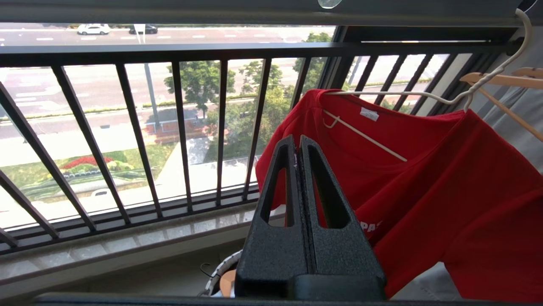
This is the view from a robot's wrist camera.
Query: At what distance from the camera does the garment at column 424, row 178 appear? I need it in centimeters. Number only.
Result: 37.3
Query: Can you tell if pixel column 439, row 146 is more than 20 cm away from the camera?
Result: Yes.
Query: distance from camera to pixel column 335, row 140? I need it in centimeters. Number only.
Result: 41.9
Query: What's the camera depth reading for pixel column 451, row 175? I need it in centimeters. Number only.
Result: 35.6
